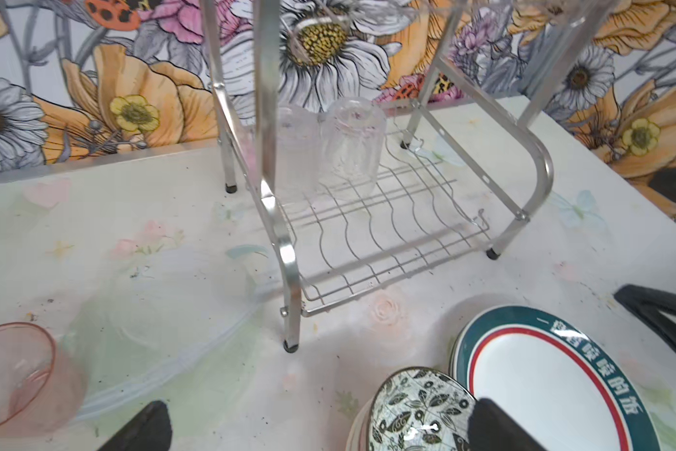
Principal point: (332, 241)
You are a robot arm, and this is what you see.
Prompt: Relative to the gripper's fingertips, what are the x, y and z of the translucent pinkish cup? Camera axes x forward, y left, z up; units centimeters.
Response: 20.4, 28.5, -8.0

